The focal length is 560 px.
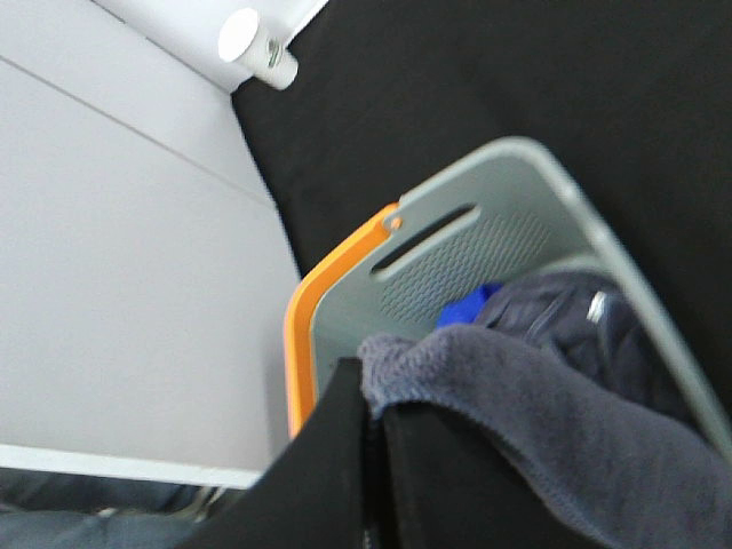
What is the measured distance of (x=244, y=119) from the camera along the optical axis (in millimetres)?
1062

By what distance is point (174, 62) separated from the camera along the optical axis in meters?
0.998

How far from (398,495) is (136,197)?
619 millimetres

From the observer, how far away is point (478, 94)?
2.324 ft

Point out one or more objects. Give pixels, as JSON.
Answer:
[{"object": "towel", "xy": [549, 424]}]

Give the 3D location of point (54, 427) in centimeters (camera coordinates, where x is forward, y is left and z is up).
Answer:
(38.0, 20.6, -11.8)

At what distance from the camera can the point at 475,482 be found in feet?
0.239

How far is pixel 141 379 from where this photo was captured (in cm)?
45.9

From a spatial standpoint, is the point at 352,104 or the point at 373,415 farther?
the point at 352,104

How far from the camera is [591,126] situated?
0.594 metres

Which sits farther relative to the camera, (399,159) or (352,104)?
(352,104)

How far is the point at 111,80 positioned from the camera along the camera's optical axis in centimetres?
77.0

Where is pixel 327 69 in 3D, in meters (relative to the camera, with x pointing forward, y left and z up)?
(0.943, 0.060, 0.300)

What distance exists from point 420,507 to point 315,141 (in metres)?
0.859

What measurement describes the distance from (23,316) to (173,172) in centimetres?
34.3

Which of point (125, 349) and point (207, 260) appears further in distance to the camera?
point (207, 260)

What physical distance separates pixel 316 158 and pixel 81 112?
33.4 centimetres

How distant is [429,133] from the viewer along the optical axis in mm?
741
